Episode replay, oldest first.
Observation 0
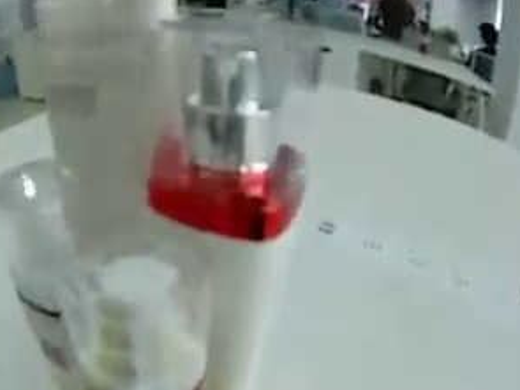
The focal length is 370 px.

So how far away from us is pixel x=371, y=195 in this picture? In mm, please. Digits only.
368

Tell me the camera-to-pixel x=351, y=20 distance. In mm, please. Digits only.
3179

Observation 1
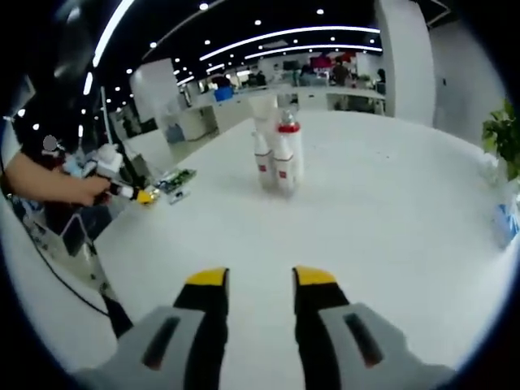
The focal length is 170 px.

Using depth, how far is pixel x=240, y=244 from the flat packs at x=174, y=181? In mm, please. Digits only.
348

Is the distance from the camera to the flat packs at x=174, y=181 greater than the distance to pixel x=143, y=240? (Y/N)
Y.

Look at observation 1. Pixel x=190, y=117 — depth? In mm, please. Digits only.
3216

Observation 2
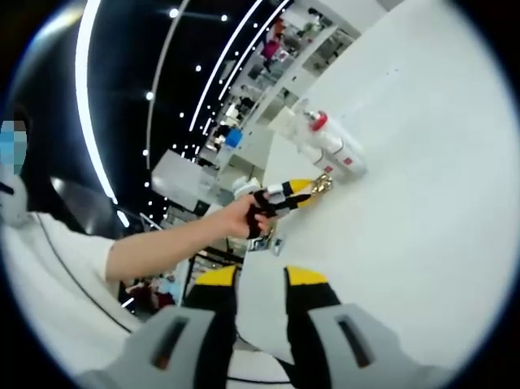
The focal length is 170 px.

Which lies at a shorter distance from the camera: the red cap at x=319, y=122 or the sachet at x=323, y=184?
red cap

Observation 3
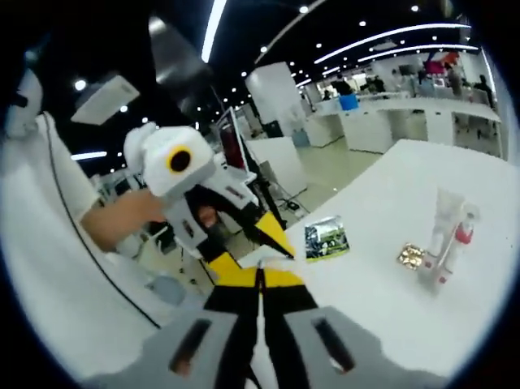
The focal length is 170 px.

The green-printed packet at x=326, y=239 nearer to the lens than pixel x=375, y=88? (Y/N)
Y.

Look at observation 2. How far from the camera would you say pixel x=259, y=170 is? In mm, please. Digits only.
3653

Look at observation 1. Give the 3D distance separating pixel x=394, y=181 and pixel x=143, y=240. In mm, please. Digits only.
573

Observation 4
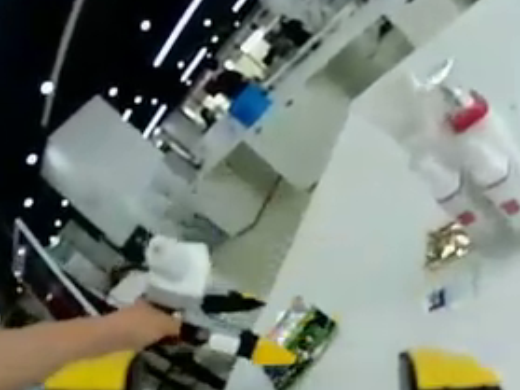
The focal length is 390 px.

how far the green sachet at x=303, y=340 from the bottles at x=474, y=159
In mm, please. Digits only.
329

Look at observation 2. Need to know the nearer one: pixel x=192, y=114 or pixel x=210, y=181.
pixel x=210, y=181

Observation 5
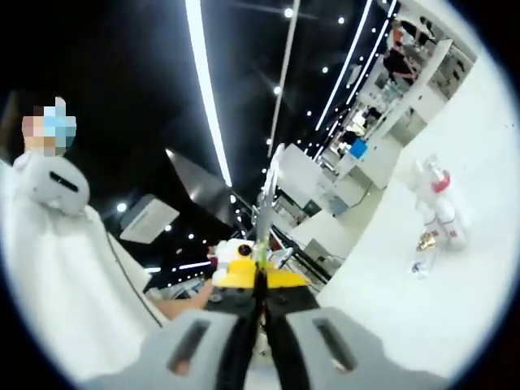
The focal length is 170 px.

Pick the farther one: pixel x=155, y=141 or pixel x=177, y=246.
pixel x=177, y=246

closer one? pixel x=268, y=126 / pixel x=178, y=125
pixel x=178, y=125

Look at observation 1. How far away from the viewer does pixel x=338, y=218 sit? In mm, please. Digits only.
259

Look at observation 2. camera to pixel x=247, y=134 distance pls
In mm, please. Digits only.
2796

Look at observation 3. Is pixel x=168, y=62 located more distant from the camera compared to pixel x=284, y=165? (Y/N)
N.

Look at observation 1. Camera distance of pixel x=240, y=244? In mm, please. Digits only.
260

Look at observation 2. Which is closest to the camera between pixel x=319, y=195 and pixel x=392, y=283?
pixel x=392, y=283

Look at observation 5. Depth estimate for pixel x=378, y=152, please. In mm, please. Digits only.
2133

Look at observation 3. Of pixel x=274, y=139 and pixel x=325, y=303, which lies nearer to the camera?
pixel x=325, y=303

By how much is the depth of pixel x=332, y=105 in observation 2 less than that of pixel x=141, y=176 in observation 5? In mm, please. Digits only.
1648

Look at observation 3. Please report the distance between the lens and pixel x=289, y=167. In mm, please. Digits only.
2072

